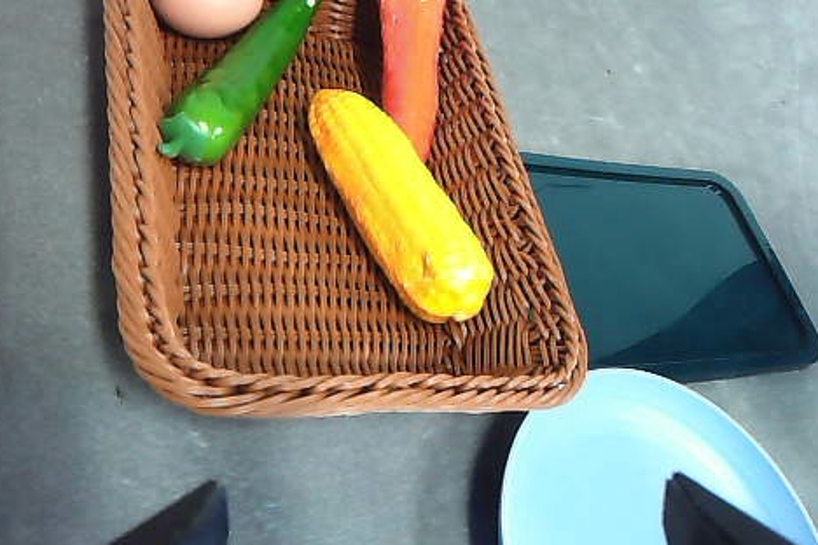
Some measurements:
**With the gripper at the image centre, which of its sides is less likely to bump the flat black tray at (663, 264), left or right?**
left

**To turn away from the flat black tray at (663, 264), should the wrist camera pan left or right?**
left

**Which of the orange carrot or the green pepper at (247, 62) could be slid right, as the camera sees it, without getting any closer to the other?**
the orange carrot

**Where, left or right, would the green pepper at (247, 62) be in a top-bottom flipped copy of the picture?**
left

